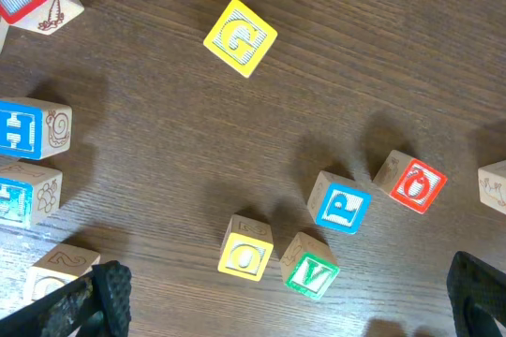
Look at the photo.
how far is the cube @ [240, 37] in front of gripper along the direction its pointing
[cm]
11.3 centimetres
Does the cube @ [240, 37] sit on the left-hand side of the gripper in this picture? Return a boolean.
true
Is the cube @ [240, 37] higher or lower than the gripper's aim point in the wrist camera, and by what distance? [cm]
up by 6.4 centimetres
